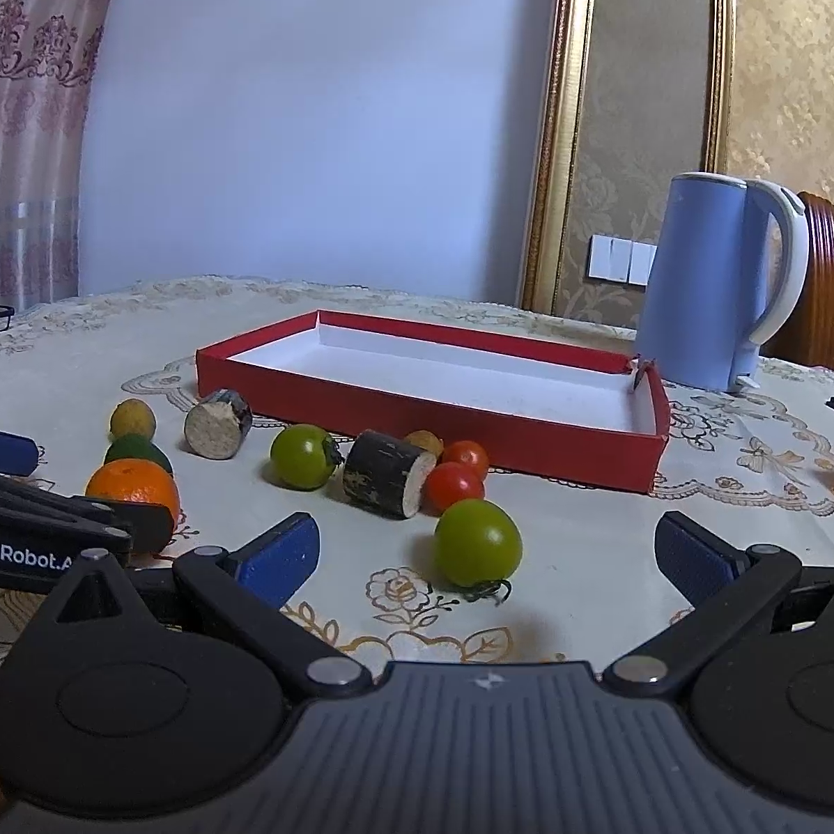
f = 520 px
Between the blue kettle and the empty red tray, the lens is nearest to the empty red tray.
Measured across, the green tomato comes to 3 cm.
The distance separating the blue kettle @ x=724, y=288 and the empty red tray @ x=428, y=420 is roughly 36 cm.
